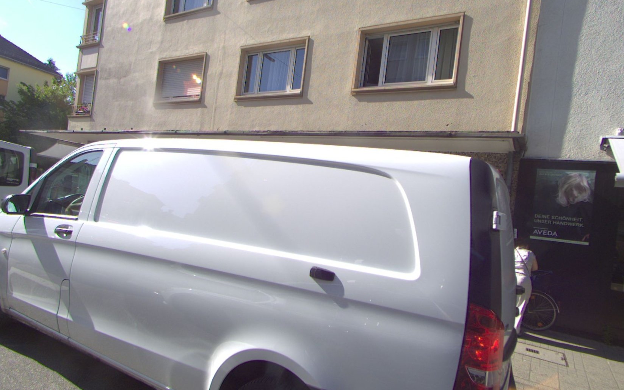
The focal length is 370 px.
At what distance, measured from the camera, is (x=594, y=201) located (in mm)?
6061

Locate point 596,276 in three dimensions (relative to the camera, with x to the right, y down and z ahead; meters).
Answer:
(4.58, 1.26, 5.94)

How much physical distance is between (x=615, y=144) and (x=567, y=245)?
5.50ft

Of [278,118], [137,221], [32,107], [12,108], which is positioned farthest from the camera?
[12,108]

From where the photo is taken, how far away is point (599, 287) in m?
5.94

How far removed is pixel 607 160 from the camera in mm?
6093

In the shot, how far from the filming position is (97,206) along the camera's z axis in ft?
9.11

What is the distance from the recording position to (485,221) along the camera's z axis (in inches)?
50.8

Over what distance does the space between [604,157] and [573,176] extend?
0.51 meters

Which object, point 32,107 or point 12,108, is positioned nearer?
point 32,107

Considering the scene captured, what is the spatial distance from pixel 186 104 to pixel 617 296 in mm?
11341

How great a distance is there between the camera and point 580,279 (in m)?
6.08

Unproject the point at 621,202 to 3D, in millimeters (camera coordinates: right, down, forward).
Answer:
(4907, 125, 5878)

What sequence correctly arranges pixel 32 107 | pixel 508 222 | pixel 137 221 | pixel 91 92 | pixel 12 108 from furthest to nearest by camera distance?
pixel 12 108, pixel 32 107, pixel 91 92, pixel 137 221, pixel 508 222

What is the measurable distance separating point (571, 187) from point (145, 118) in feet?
40.0

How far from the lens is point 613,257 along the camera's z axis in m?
5.84

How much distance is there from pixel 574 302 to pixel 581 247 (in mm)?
876

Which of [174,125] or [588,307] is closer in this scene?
[588,307]

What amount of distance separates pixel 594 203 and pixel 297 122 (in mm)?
6321

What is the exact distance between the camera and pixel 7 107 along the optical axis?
3613cm

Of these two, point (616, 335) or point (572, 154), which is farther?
point (572, 154)

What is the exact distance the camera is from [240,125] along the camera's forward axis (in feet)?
34.5

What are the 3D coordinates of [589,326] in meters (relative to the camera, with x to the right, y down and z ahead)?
(4.49, 2.04, 5.92)
